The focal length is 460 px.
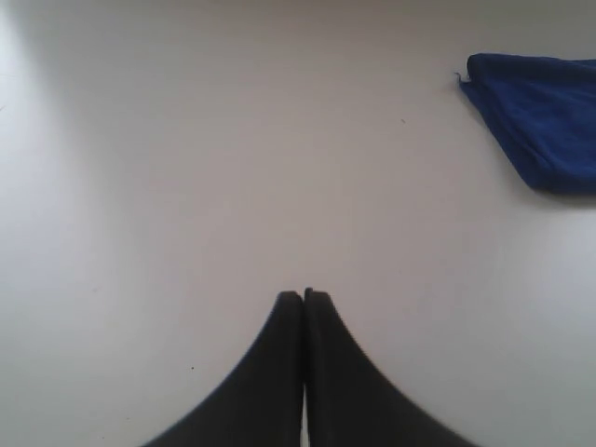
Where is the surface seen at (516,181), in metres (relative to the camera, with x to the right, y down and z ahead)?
(0.168, -0.017, 0.353)

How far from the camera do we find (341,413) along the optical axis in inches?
2.61

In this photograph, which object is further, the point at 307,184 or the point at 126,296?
the point at 307,184

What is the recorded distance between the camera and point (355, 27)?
1.845 ft

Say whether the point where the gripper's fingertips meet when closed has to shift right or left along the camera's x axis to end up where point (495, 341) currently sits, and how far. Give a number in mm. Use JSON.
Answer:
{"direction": "right", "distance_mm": 108}

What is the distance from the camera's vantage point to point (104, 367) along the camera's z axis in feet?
0.797

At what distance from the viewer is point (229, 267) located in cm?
29.1

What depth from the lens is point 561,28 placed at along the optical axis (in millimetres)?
557

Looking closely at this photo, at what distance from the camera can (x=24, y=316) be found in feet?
0.871

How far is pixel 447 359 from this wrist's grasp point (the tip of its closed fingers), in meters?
0.158

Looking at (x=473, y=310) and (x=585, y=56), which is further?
(x=585, y=56)

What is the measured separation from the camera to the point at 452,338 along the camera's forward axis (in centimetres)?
25.5

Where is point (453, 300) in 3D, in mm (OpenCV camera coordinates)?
(94, 58, 274)

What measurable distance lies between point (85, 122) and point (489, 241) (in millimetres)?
348

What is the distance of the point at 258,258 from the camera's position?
0.296 meters

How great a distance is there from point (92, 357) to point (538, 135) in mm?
354

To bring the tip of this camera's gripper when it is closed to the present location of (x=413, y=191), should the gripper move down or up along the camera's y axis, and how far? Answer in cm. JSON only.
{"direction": "up", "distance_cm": 4.0}

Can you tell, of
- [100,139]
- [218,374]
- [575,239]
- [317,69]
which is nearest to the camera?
[218,374]

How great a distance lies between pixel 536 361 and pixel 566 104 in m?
0.258

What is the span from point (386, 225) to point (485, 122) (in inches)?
6.50

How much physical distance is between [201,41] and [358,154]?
26.9cm

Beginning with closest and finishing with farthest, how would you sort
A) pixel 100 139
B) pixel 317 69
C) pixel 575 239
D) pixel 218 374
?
pixel 218 374
pixel 575 239
pixel 100 139
pixel 317 69

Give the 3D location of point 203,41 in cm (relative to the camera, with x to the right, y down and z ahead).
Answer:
(-10.8, -18.7, 53.4)

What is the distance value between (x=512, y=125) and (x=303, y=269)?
22.7 cm

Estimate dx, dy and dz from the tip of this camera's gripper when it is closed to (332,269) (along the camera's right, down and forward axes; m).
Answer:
(0.022, 0.010, 0.170)

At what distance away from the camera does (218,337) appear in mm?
254

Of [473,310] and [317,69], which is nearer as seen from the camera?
[473,310]
